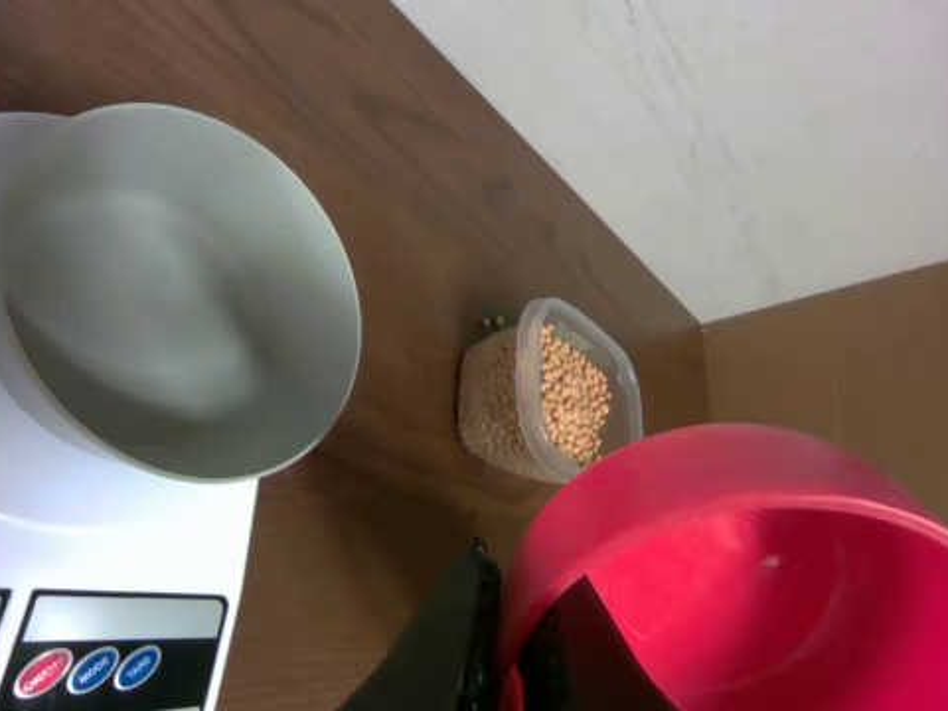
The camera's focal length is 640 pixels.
For the fingertips to be even with the white bowl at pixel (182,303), the arm must advance 14.9 cm.
The lateral shift required before the jaws line up with the white bowl is 12.4 cm left.
The distance separating the white scale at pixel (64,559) from the fingertips is 18.4 cm.
